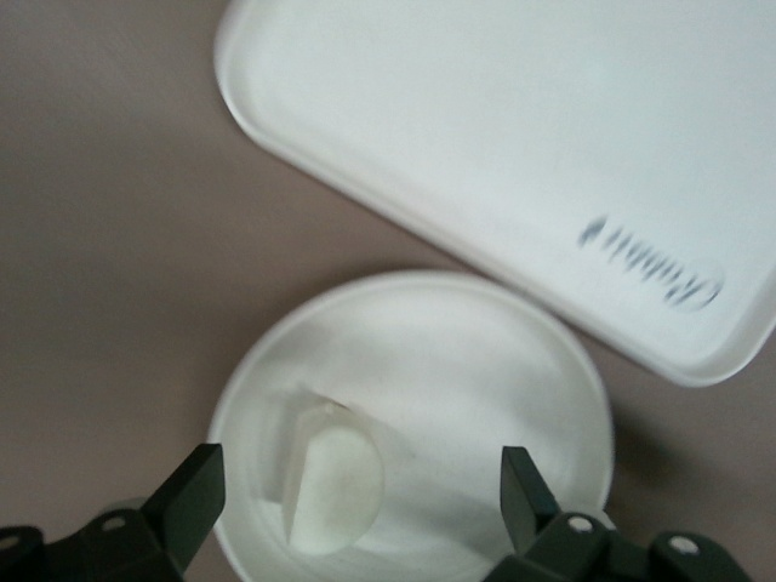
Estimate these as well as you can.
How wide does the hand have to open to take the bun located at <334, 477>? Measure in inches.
2 inches
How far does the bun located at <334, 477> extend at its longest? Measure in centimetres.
7 centimetres
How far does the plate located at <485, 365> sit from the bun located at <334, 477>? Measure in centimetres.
9 centimetres
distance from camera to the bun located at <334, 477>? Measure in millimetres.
216 millimetres
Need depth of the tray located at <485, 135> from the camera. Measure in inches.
8 inches
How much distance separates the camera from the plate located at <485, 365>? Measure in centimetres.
23 centimetres
